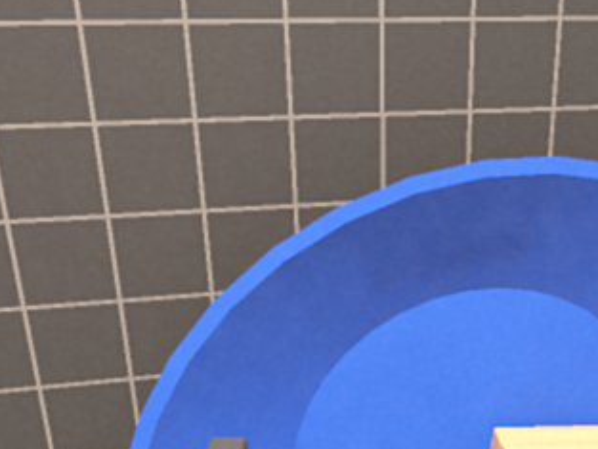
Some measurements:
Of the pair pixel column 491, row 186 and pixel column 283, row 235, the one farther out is pixel column 283, row 235.
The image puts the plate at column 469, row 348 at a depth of 6.3 inches.
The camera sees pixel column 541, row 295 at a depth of 6.2 inches.
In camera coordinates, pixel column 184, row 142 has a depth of 5.8 inches.
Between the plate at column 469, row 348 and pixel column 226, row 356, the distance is 2.1 inches.
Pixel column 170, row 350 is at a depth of 6.3 inches.
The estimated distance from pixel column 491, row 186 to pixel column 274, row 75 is 1.7 inches.
